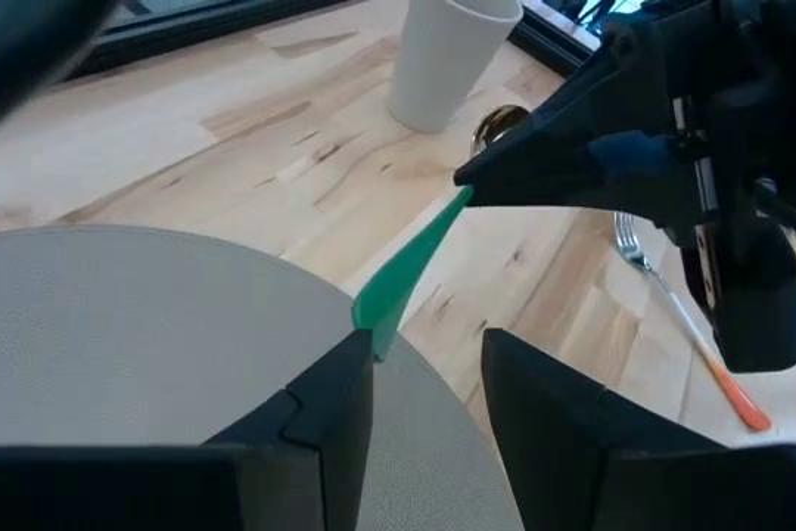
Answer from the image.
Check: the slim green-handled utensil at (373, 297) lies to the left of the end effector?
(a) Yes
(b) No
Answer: a
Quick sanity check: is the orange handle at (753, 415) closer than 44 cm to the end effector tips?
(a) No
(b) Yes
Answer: b
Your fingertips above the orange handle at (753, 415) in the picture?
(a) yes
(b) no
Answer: a
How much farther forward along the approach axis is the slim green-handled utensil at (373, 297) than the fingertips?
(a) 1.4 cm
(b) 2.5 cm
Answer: b
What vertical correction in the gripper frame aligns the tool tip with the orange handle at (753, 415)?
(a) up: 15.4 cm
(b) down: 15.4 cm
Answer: b
